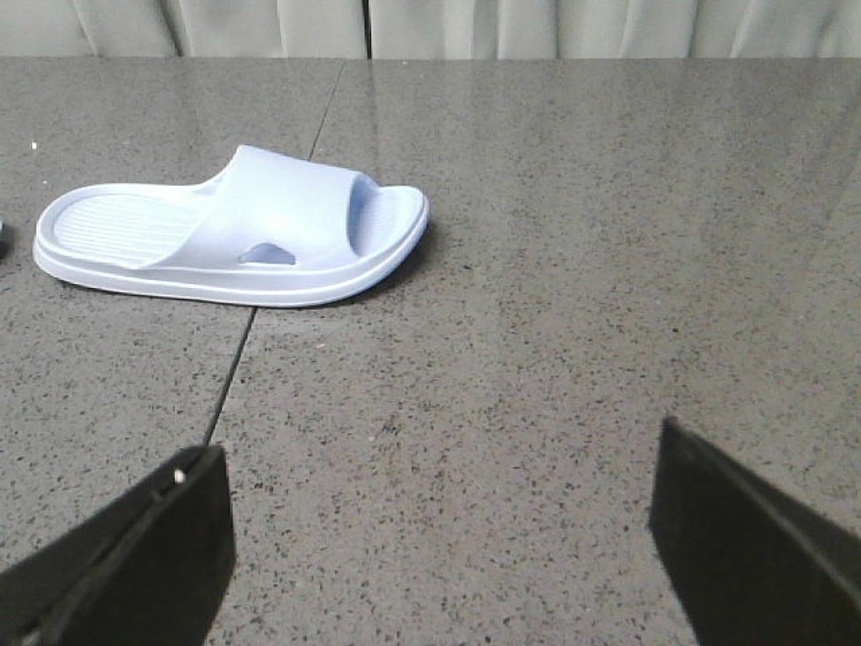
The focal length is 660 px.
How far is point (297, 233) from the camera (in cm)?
37.5
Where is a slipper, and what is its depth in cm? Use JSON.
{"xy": [283, 232], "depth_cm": 37.4}
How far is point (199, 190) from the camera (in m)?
0.43
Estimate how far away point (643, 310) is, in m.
0.38
